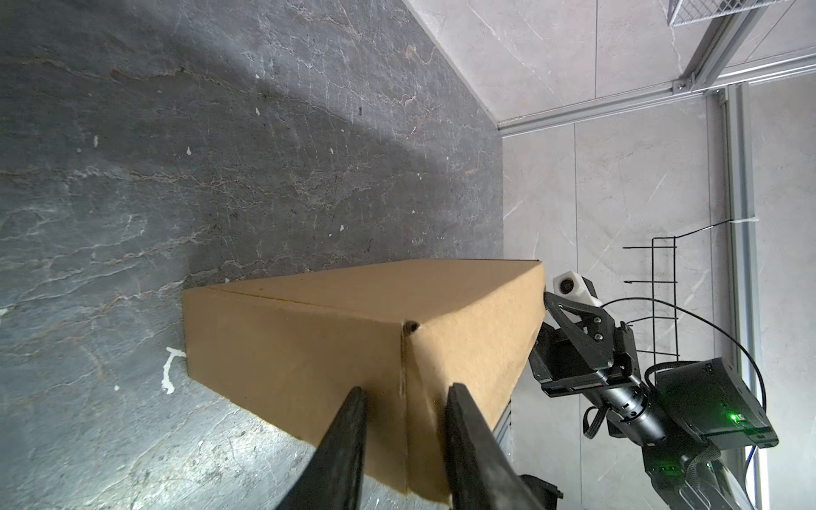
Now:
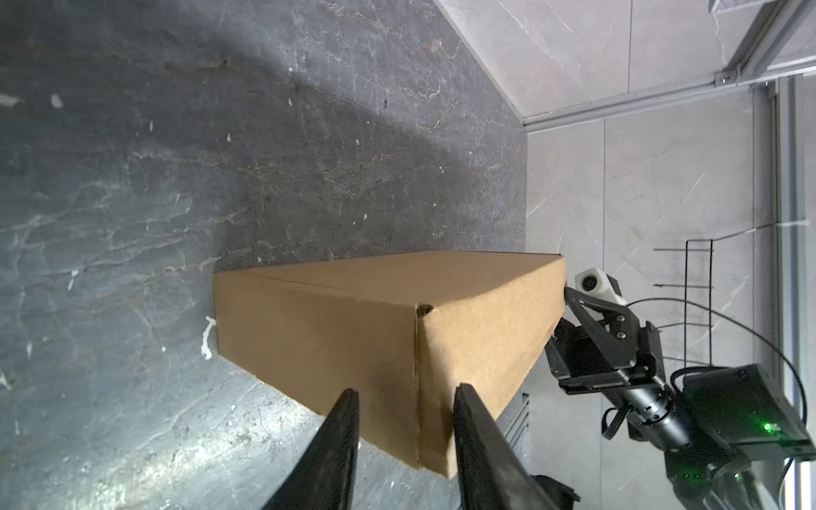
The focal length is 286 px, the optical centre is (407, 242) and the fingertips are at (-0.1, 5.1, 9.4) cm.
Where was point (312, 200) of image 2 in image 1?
[284, 214]
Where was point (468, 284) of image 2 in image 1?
[452, 296]
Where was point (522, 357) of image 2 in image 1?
[510, 366]
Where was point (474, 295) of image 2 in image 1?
[459, 308]
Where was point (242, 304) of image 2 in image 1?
[217, 325]
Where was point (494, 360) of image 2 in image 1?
[483, 372]
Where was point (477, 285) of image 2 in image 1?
[461, 296]
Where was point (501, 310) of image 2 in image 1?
[486, 321]
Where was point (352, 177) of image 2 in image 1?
[327, 187]
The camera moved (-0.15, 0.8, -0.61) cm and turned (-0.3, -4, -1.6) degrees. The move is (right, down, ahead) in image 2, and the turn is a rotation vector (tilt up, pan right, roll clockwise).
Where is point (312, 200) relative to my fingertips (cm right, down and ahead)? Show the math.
Same point in image 1: (284, 214)
Lens distortion: small, but non-square pixels can throw off triangulation
Depth by eye ≈ 24.2 cm
Right of the camera ≈ -8.1 cm
Down from the camera ≈ -3.3 cm
From the fingertips = (right, down, depth) − fingertips = (-8.1, -3.3, 24.2) − (-0.1, 5.1, 9.4) = (-8.0, -8.4, 14.8) cm
If I closed now, would that point be between the fingertips? no
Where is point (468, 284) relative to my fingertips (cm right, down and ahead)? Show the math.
Same point in image 1: (452, 296)
Lens distortion: small, but non-square pixels can throw off triangulation
Depth by eye ≈ 13.3 cm
Right of the camera ≈ 2.8 cm
Down from the camera ≈ 1.8 cm
From the fingertips = (right, down, depth) − fingertips = (2.8, 1.8, 13.3) − (-0.1, 5.1, 9.4) = (2.9, -3.3, 3.9) cm
If I closed now, would that point be between the fingertips? no
